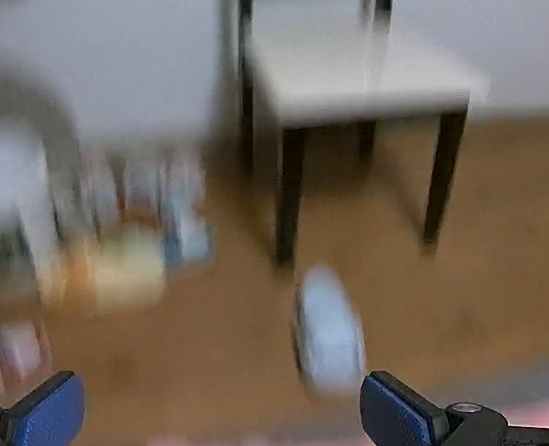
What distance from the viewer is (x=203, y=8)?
123.6 cm

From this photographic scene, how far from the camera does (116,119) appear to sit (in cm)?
136.9

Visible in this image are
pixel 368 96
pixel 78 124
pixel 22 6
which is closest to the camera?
pixel 368 96

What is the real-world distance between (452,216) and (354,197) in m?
0.246

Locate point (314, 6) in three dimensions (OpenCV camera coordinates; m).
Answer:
(0.105, -0.517, 1.254)

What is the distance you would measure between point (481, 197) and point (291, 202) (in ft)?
1.975

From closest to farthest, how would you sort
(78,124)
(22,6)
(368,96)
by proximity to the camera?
(368,96), (22,6), (78,124)

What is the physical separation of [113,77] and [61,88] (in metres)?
0.135

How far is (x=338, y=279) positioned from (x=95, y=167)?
632mm

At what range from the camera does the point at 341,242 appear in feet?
4.008

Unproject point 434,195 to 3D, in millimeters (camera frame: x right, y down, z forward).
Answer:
(345, -60, 1157)

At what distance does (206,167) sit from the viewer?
141.4 centimetres

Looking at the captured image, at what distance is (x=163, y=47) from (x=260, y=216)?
18.50 inches

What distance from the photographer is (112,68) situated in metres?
1.275

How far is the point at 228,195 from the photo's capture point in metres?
1.332

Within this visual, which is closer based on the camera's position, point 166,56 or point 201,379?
point 201,379

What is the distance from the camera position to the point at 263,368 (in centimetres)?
96.7

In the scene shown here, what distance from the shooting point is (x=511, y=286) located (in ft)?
3.713

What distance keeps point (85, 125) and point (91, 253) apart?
16.74 inches

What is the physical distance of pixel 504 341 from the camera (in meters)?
1.025

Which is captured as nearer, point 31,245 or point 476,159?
point 31,245

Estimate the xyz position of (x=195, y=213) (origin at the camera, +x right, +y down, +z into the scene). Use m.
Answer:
(-0.183, -0.023, 1.276)

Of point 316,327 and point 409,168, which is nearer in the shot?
point 316,327
